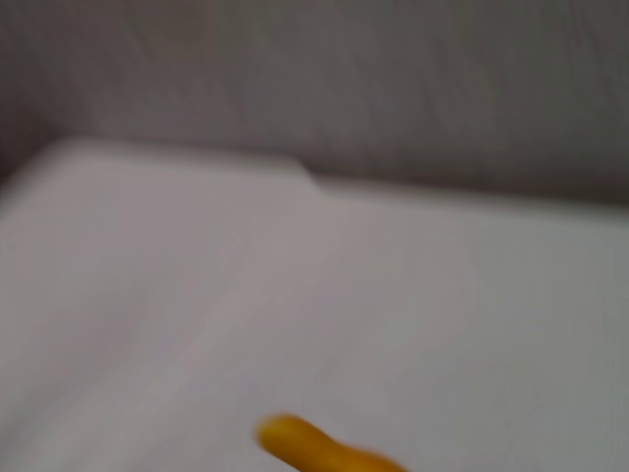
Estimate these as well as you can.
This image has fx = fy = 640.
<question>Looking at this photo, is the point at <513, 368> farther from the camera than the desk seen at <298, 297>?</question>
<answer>Nope</answer>
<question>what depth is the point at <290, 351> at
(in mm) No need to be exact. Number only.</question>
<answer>474</answer>
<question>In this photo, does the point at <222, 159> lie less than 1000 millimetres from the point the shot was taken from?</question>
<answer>Yep</answer>
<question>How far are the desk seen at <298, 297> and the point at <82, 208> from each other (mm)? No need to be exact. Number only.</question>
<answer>338</answer>
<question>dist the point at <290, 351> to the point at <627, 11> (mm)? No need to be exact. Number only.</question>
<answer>337</answer>
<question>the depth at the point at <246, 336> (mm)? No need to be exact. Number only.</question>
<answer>498</answer>
